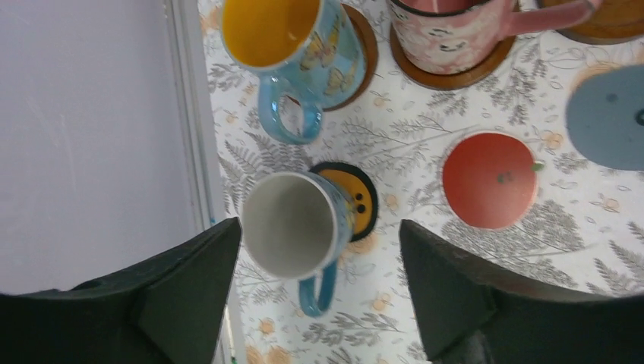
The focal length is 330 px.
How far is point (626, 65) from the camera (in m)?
0.253
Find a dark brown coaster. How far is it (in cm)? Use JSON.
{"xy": [614, 26], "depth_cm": 25.0}
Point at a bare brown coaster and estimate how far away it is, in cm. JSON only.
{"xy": [363, 26], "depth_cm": 32.1}
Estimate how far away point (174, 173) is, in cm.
44.6
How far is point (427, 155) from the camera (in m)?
0.308
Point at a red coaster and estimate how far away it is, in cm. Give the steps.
Location: (488, 174)
Edges: (489, 133), (489, 228)
Size in the image = 228 - 133 = 95 px
Real size ≈ 8.5 cm
Depth = focal length × real size / size in the image = 330 × 8.5 / 95 = 29.5 cm
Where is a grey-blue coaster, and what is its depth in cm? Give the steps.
Location: (604, 110)
Edges: (605, 73), (605, 165)
Size in the image = 165 - 73 = 92 px
Real size ≈ 7.3 cm
Depth = focal length × real size / size in the image = 330 × 7.3 / 92 = 26.2 cm
